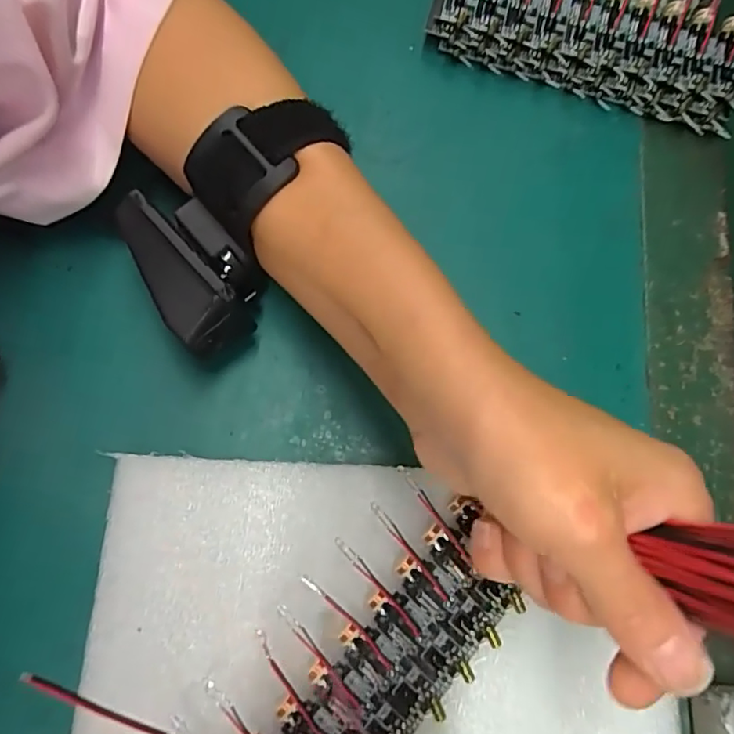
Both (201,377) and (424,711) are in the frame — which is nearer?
(424,711)

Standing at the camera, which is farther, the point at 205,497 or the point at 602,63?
the point at 602,63

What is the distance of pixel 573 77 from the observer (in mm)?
293

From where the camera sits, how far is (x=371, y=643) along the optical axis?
0.669ft

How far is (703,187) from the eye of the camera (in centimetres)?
29.5

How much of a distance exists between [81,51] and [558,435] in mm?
204

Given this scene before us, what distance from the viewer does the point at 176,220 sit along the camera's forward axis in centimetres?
21.8

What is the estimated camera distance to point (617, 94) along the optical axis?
0.296m

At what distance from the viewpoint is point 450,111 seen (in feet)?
1.002

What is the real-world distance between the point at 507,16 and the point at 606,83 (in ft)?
0.204

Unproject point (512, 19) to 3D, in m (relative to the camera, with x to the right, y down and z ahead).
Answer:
(0.076, -0.179, 0.289)

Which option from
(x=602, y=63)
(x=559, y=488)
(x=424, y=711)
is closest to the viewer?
(x=559, y=488)

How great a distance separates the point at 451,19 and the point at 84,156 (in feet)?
0.626

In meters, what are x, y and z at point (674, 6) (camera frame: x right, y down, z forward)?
(0.160, -0.187, 0.290)

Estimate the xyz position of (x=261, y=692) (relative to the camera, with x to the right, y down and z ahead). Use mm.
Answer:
(-37, 116, 200)

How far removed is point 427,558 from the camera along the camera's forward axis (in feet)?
0.700

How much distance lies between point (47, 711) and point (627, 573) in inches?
8.18

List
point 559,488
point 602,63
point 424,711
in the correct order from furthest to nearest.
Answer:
1. point 602,63
2. point 424,711
3. point 559,488

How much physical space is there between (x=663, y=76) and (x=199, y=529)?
313 mm

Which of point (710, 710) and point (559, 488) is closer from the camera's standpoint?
point (559, 488)

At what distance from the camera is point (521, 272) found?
12.15 inches

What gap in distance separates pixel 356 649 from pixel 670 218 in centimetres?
25.7

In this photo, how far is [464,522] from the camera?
21.9 centimetres
